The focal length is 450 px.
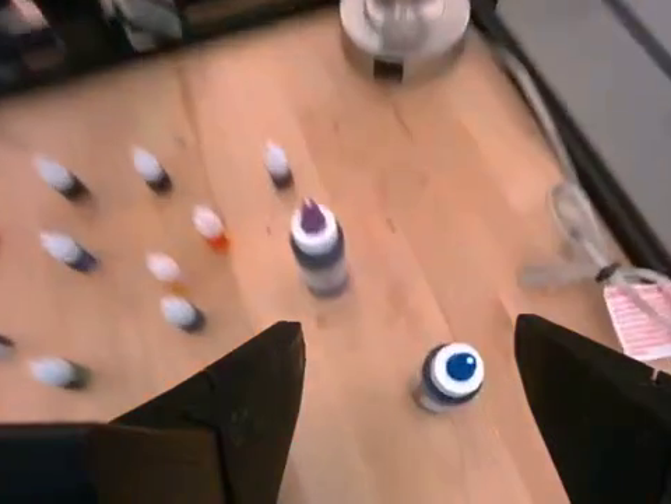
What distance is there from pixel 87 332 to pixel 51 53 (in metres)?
0.281

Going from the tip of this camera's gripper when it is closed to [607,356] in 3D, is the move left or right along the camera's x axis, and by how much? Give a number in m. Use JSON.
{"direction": "right", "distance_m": 0.030}

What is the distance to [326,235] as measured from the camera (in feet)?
0.906

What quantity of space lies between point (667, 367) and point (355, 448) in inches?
9.40

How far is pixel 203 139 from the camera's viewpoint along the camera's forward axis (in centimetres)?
42.7

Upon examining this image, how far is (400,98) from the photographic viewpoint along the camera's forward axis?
1.416 feet

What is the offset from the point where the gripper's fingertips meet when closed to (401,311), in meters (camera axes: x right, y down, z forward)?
(0.034, 0.027, 0.242)

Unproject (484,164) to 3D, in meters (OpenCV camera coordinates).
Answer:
(0.133, -0.078, 0.397)

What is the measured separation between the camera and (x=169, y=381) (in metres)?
0.341

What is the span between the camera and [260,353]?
8.2cm

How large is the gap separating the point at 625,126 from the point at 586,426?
67.42 inches

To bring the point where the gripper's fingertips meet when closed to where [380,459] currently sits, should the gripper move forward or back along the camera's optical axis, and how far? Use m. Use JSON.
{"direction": "forward", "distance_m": 0.201}

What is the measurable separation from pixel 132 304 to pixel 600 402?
0.359m

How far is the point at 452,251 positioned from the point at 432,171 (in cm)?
7.8

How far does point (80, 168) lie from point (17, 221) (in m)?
0.067

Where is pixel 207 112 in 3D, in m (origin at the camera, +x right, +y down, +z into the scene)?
(-0.121, -0.132, 0.439)

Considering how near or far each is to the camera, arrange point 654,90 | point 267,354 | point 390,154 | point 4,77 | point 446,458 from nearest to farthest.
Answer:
1. point 267,354
2. point 446,458
3. point 390,154
4. point 4,77
5. point 654,90

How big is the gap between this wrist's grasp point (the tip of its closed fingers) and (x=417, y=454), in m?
0.238

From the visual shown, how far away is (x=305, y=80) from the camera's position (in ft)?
1.469

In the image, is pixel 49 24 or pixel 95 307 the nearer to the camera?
pixel 95 307

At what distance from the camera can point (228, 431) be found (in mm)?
61

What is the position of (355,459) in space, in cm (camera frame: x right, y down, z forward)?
(1.4, 14.3, 31.0)

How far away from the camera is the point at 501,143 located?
0.405 meters

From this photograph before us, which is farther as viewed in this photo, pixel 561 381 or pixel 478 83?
pixel 478 83

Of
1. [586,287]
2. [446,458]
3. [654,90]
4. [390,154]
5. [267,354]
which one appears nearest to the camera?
[267,354]

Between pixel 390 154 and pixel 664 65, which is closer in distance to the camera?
pixel 390 154

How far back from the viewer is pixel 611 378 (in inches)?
2.68
